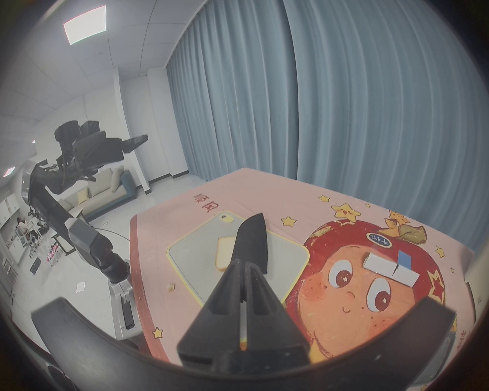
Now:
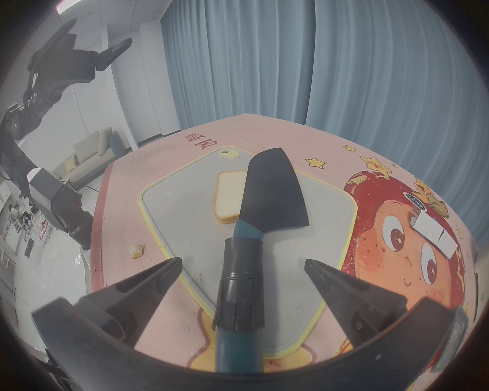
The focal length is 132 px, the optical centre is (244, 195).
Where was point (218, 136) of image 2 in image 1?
[219, 198]
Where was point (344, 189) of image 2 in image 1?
[305, 243]
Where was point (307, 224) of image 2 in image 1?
[266, 272]
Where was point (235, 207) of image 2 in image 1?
[227, 262]
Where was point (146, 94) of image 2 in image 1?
[155, 136]
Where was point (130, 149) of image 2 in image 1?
[141, 187]
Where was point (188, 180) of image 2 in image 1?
[199, 240]
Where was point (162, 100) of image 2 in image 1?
[170, 142]
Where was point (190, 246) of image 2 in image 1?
[203, 284]
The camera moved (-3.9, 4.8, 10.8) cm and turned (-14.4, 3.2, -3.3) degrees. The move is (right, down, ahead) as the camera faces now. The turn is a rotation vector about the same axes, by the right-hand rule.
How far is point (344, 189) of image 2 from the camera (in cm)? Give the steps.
In image 1: (305, 243)
Lens distortion: too large to triangulate
Depth by eye ≈ 16.4 cm
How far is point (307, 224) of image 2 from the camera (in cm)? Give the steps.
In image 1: (266, 272)
Lens distortion: too large to triangulate
Depth by eye ≈ 11.8 cm
